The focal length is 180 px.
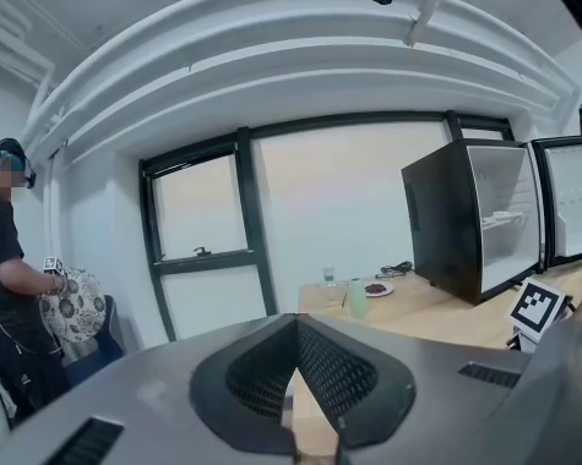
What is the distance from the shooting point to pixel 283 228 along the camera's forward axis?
1.24 m

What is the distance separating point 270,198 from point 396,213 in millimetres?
882

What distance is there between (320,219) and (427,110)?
124.5 centimetres

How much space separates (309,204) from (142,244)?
4.278 ft

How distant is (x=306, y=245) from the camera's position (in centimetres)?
123.3

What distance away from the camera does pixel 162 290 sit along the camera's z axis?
130.1 centimetres

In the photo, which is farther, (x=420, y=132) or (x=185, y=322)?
(x=185, y=322)

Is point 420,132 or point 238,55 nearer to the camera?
point 238,55

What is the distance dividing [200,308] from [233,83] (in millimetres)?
1567

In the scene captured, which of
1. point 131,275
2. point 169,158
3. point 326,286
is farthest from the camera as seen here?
point 169,158

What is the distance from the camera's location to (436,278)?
56.9cm

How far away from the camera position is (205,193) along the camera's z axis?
1245 millimetres

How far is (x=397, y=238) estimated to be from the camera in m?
1.19

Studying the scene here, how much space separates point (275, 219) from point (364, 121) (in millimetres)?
960

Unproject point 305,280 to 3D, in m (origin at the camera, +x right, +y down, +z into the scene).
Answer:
(0.100, 0.332, 1.243)

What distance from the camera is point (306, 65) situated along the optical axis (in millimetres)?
865

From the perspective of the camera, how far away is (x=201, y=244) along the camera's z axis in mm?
1281

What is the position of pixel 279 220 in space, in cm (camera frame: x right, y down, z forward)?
(-7.4, -7.8, 124.3)

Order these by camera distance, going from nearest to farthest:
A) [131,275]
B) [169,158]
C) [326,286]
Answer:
[326,286] < [131,275] < [169,158]

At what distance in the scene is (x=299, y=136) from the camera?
1209 millimetres

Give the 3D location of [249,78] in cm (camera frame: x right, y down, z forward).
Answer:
(-24.9, -91.0, 88.4)

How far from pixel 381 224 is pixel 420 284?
1.992 ft

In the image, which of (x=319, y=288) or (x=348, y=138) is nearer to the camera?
(x=319, y=288)
